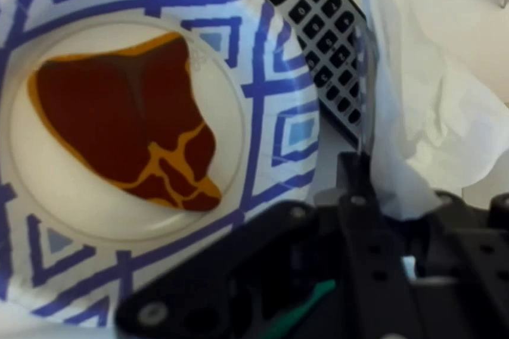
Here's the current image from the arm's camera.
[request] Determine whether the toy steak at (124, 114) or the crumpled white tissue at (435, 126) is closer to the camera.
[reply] the crumpled white tissue
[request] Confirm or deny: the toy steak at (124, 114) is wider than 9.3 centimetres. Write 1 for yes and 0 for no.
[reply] 0
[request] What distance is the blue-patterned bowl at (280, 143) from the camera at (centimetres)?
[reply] The blue-patterned bowl at (280, 143) sits about 20.8 centimetres away.
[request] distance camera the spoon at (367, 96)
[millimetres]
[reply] The depth is 154 millimetres.
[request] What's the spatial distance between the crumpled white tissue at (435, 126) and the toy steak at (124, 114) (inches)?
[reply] They're about 5.1 inches apart.
